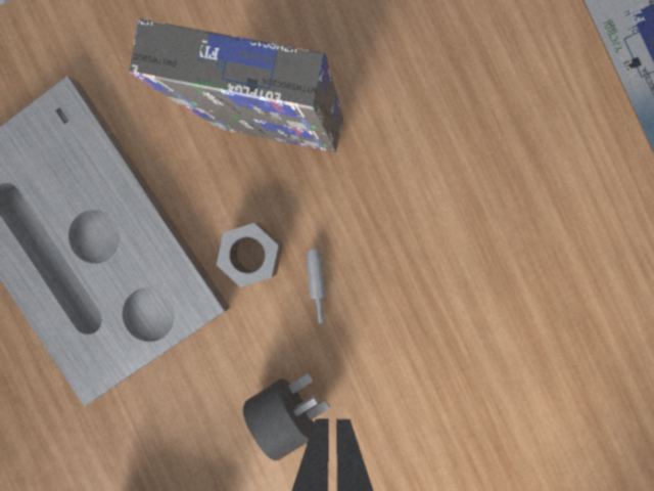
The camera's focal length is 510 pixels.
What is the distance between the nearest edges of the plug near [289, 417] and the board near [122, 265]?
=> 2 inches
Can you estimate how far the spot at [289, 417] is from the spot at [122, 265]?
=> 6 inches
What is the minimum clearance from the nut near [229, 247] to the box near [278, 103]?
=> 2 inches
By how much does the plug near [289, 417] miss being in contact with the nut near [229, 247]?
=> 3 inches
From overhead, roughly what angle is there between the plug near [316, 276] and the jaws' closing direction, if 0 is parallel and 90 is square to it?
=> 84 degrees
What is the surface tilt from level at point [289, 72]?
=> 0 degrees
